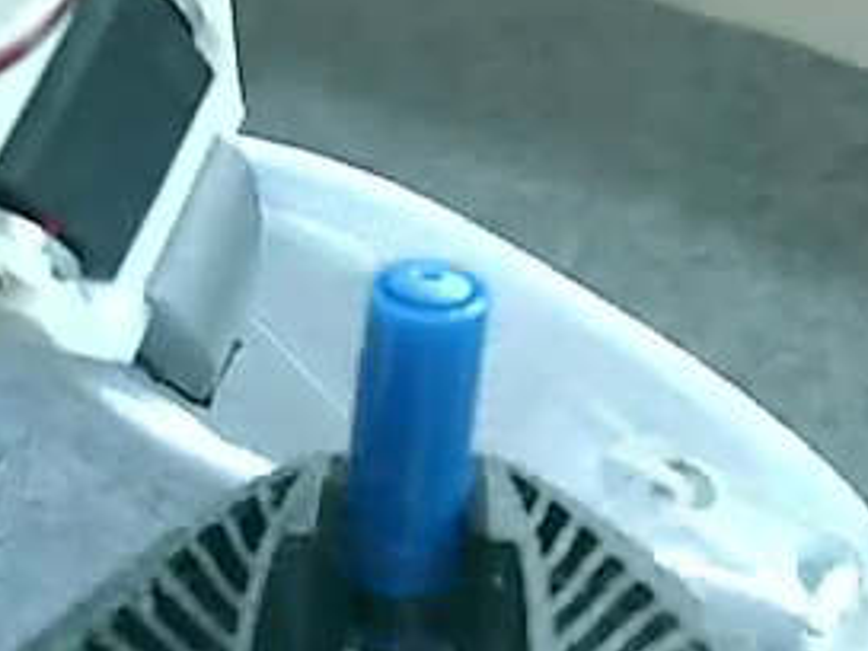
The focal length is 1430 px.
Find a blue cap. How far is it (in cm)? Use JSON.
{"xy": [426, 317], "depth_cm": 11.5}
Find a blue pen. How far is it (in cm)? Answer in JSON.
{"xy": [410, 477], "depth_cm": 11.8}
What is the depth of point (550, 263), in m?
0.478
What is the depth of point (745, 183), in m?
0.497
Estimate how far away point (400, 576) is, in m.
0.121
